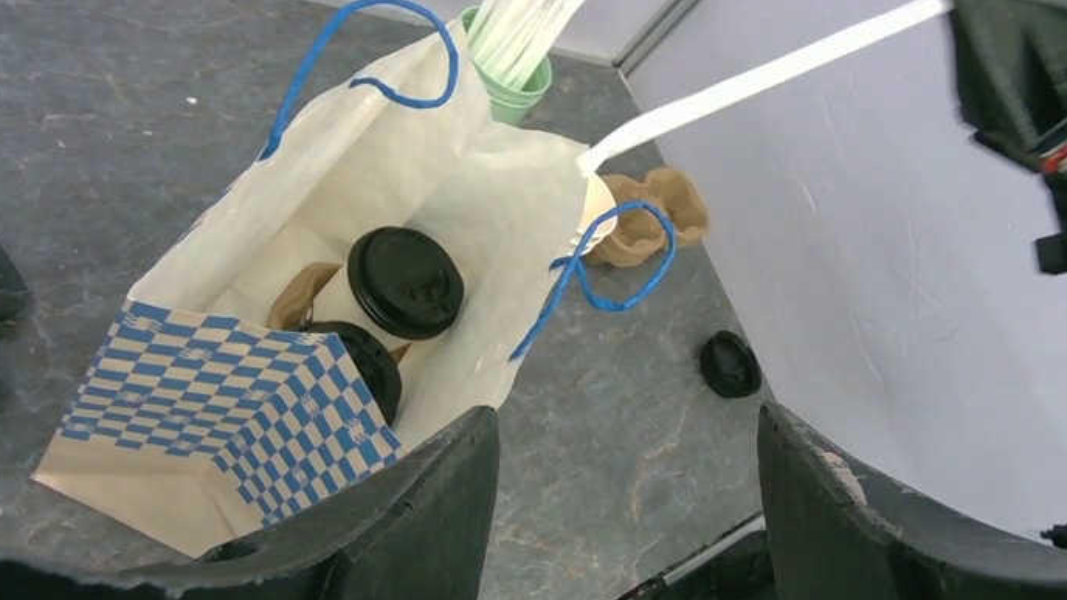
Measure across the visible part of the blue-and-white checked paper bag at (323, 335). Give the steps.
Actual span ≈ 34.9 cm
Endpoints: (168, 543), (489, 115)
Span in pixels = √((489 − 168)² + (543 − 115)²) = 535 px
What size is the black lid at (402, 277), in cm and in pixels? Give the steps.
Actual span ≈ 8.6 cm
Endpoints: (369, 233), (442, 331)
Span in pixels = √((442 − 369)² + (331 − 233)²) = 122 px
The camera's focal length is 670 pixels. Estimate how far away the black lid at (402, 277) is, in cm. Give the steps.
Distance = focal length × actual span / span in pixels = 670 × 8.6 / 122 = 47.2 cm
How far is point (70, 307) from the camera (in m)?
0.462
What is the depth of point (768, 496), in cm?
13.5
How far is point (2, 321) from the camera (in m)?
0.401
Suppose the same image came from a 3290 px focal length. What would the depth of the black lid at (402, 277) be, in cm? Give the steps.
Distance = focal length × actual span / span in pixels = 3290 × 8.6 / 122 = 231.9 cm
